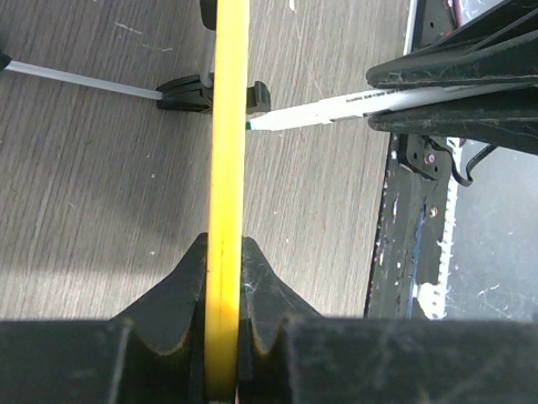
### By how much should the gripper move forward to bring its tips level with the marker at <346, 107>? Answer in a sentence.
The gripper's remaining advance to be level with the marker at <346, 107> is 6.2 cm.

